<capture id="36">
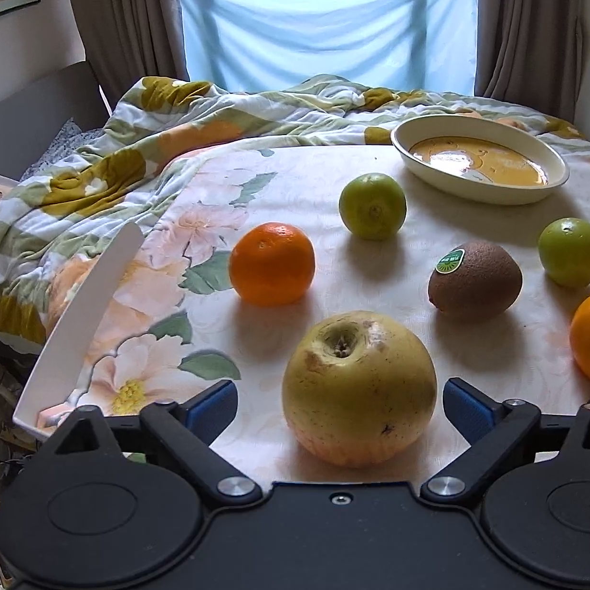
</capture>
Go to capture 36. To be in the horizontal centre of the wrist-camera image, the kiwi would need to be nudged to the left.
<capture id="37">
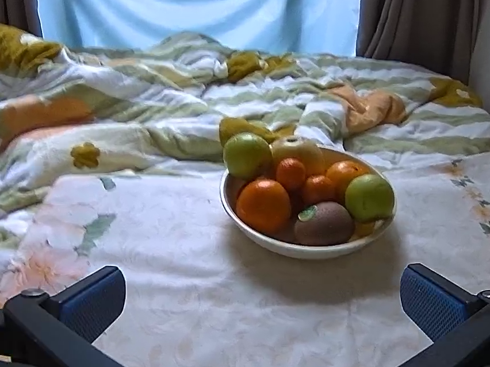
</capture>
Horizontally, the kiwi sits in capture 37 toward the right.
